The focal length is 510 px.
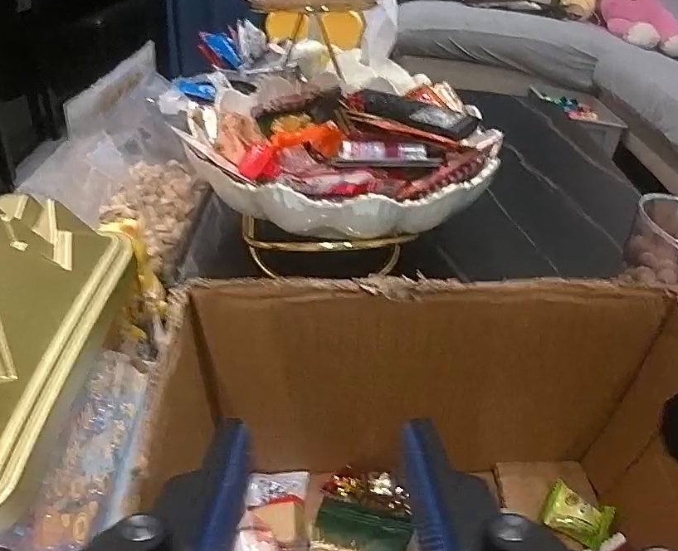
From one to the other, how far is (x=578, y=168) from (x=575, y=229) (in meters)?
0.19

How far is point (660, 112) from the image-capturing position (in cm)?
119.6

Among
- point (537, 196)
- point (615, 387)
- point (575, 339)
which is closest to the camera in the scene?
point (575, 339)

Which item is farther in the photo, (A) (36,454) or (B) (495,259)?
(B) (495,259)

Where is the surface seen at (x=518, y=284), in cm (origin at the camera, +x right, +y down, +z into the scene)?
(7.6, 0.3, 20.6)

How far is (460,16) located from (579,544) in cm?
179.2

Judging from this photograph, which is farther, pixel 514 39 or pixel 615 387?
pixel 514 39

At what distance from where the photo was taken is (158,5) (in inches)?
81.19

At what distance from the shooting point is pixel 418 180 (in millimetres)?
402

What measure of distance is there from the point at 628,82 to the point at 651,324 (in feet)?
5.00

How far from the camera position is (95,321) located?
10.08 inches

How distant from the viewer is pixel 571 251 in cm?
50.7

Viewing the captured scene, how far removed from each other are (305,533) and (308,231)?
0.703 ft

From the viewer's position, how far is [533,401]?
249 mm

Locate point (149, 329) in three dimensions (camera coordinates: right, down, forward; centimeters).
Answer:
(-13.8, 3.8, 35.4)

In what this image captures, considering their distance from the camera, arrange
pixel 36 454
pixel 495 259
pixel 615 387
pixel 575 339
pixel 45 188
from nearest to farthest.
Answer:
pixel 36 454 < pixel 575 339 < pixel 615 387 < pixel 495 259 < pixel 45 188

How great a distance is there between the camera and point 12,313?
0.690 ft

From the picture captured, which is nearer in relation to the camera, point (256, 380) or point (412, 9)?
point (256, 380)

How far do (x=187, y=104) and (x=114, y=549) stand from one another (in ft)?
2.06

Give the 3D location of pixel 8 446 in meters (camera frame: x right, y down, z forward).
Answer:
(-0.145, 0.074, 0.181)

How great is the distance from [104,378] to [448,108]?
39.1 centimetres

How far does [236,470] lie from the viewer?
0.326 feet

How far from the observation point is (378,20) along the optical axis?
65.6 centimetres
